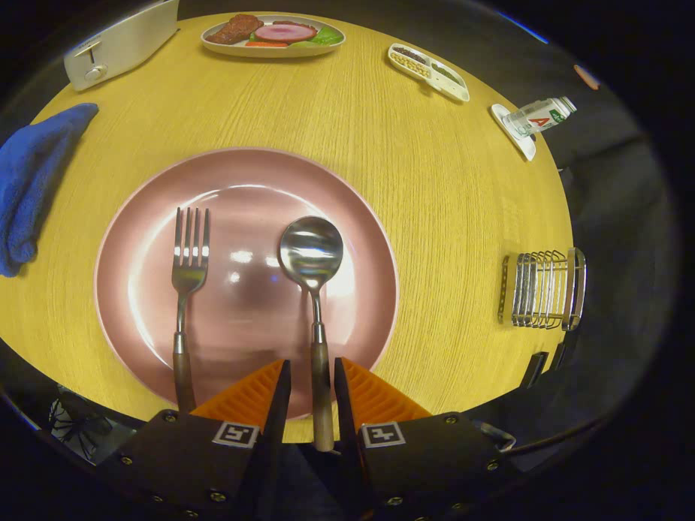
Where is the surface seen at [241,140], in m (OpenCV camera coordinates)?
(-0.090, -0.123, 0.178)

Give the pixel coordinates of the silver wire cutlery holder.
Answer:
(542,288)

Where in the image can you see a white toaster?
[121,43]

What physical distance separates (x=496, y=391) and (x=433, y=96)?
1.785ft

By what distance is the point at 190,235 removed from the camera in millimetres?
146

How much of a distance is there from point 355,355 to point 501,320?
0.755 ft

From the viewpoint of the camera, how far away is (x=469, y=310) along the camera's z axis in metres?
0.255

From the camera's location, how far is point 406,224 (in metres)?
0.232

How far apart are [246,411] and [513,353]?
392 mm

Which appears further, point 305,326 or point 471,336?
point 471,336

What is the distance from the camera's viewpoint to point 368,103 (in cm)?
23.8

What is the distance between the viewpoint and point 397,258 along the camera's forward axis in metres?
0.225

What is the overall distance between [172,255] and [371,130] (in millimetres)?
237

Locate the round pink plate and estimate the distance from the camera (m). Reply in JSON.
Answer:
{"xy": [357, 212], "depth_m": 0.181}

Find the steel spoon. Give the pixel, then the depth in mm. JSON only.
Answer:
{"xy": [312, 287], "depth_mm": 172}

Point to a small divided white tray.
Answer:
[429,72]

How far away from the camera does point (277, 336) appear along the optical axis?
0.548ft

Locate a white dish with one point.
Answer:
(519,142)

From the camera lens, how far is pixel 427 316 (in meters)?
0.231

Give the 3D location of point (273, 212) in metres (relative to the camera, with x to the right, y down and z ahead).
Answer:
(-0.054, -0.040, 0.171)

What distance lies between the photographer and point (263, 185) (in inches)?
6.55

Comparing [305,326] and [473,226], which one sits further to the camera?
[473,226]

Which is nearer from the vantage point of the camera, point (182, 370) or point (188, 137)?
point (182, 370)
